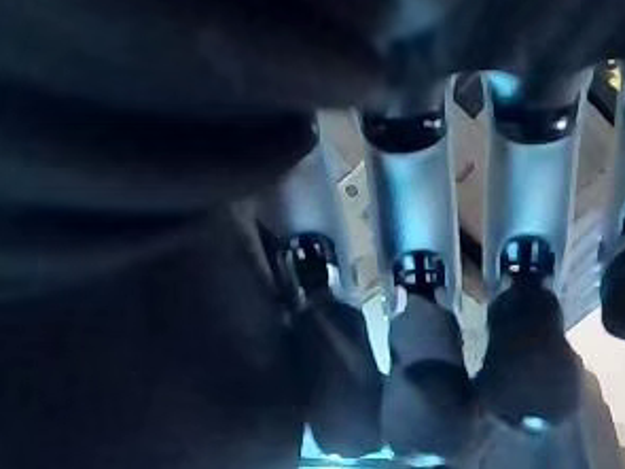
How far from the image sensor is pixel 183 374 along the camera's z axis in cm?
12.8

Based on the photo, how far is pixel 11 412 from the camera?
116 mm

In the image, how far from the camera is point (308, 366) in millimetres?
151

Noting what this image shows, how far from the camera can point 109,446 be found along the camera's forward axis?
0.391 feet

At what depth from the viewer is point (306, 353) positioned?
152 millimetres

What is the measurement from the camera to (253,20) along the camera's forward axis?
10.5 centimetres

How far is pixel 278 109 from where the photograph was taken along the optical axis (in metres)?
0.113

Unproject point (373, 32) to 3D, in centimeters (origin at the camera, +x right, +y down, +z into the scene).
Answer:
(1.0, -3.0, 11.2)

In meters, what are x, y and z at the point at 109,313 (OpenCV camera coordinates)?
(-0.035, 0.014, 0.125)

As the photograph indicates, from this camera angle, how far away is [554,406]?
13.4 centimetres

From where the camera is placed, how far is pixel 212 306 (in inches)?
5.30

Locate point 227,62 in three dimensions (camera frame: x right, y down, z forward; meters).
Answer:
(-0.011, -0.024, 0.106)
